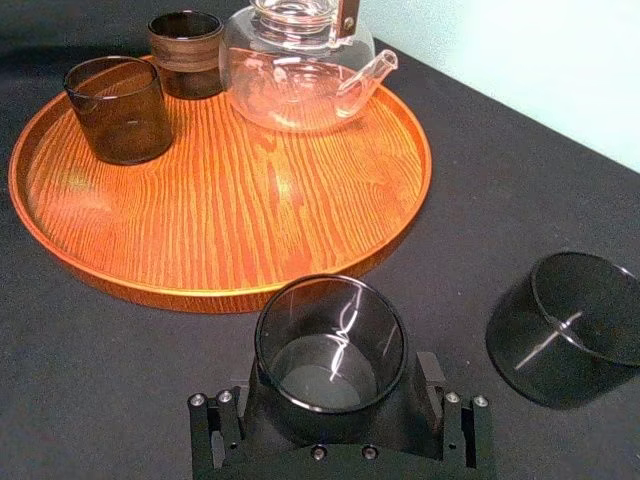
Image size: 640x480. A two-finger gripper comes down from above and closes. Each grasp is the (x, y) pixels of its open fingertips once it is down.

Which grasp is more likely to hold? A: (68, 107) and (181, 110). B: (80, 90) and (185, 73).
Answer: A

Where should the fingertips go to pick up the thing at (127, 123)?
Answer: [[62, 124], [179, 103]]

